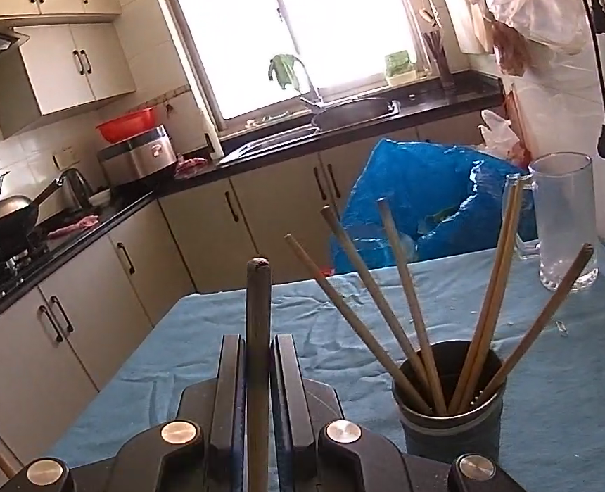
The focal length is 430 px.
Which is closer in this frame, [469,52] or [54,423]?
[54,423]

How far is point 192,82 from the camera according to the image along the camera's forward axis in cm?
207.3

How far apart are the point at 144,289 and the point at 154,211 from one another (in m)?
0.35

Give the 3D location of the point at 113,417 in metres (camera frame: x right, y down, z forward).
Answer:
(-0.236, 0.223, 0.484)

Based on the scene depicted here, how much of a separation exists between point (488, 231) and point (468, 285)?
161 mm

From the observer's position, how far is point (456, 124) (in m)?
1.40

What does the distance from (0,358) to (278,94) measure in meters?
1.77

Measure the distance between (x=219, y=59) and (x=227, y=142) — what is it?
472 millimetres

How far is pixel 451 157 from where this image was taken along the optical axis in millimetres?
841

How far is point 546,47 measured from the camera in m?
0.76

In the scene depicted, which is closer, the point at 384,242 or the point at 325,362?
the point at 325,362

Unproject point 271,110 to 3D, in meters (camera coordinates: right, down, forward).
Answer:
(-0.154, -0.705, 2.167)

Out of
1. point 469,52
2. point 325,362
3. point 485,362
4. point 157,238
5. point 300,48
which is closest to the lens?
point 485,362

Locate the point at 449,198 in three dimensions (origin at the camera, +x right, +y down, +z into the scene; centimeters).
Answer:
(31.2, -9.8, 86.9)

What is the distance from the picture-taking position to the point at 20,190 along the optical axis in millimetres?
1643

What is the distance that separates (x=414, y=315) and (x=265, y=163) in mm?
1360

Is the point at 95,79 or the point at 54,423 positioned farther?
the point at 95,79

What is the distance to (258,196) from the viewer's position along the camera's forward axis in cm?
166.6

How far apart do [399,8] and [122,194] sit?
157.4 centimetres

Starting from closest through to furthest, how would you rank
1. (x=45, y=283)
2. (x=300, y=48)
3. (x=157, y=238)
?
(x=45, y=283), (x=157, y=238), (x=300, y=48)

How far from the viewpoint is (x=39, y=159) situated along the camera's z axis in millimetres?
1765

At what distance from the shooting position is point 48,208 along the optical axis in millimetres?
1767

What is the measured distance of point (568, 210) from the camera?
41.9cm
